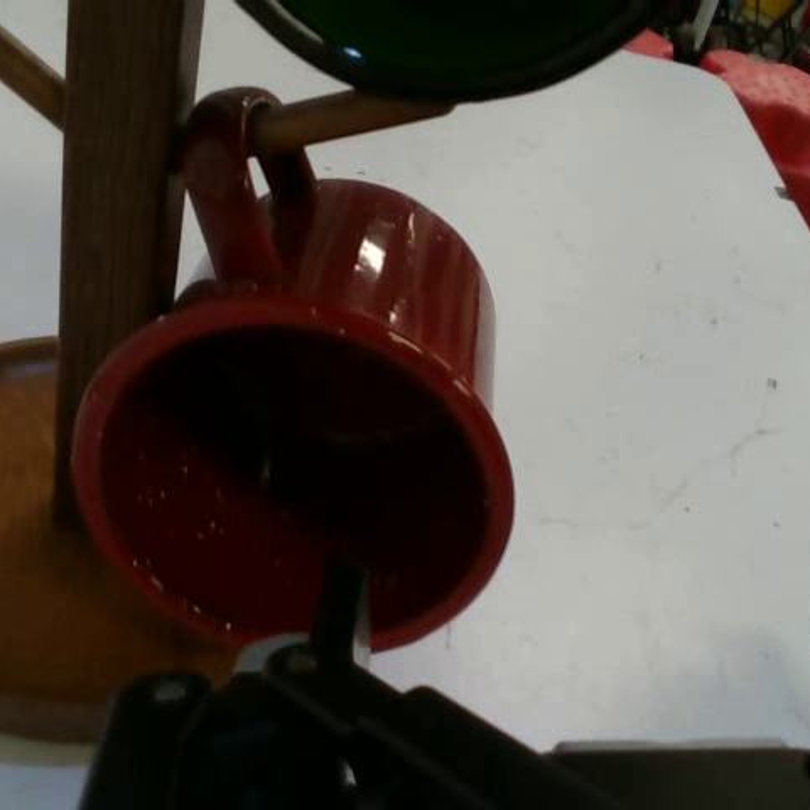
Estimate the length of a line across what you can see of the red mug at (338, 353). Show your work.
True size ≈ 12.2 cm
Edge pixels: (229, 643), (399, 195)
Apparent size = √((399 - 229)² + (643 - 195)²) = 479 px
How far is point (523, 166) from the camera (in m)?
0.595
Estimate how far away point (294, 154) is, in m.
0.250
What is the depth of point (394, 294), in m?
0.223
